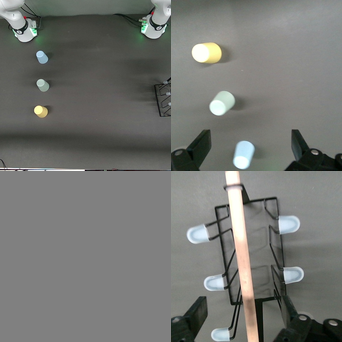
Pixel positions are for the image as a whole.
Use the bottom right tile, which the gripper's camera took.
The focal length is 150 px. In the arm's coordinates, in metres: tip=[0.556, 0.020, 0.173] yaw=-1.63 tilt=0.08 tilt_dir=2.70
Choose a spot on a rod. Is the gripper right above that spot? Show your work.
Rod: at (239, 234)
Spot straight below the gripper: (244, 306)
Gap right in the picture ≈ -0.003 m
Gap up in the picture ≈ 0.081 m
Picture right, in the arm's axes = (cos(yaw), sin(yaw)) = (cos(-1.63), sin(-1.63)) = (-0.059, -0.998)
Picture up, in the arm's axes = (-sin(yaw), cos(yaw)) = (0.998, -0.059)
Move = gap right · picture right + gap up · picture up = -0.003 · (-0.059, -0.998) + 0.081 · (0.998, -0.059) = (0.081, -0.002) m
Target = tip + move = (0.556, 0.020) + (0.081, -0.002) = (0.637, 0.018) m
Distance to move = √(0.081² + (-0.002)²) = 0.081 m
Lined up (within 0.02 m)? 0.081 ≥ 0.02, so no
